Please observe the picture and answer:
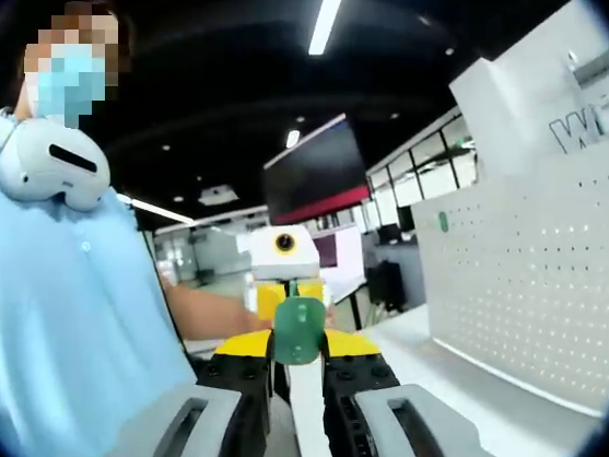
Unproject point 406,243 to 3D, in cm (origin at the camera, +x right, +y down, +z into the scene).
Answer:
(120.5, 17.9, 256.1)

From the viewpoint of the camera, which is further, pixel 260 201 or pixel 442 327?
pixel 260 201

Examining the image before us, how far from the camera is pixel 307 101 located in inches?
98.15

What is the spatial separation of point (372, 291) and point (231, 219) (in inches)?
146.54

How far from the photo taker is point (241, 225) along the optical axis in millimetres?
5295

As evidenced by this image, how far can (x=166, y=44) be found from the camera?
113.7 centimetres

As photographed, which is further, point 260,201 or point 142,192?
point 260,201

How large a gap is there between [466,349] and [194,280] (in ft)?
18.605

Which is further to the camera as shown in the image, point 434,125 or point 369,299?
point 434,125

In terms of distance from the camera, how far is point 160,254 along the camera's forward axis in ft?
16.632

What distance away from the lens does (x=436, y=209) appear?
0.432 m

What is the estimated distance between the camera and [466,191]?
0.337 meters

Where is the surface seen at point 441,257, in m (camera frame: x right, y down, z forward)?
(0.300, 0.065, 0.444)

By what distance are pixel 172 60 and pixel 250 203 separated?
414.2 centimetres

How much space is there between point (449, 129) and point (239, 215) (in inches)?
188.36

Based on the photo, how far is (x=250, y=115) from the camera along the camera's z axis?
8.313 ft

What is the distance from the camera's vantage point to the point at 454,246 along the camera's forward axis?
396 mm

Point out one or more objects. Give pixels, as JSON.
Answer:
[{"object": "light blue shirt", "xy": [41, 314]}]
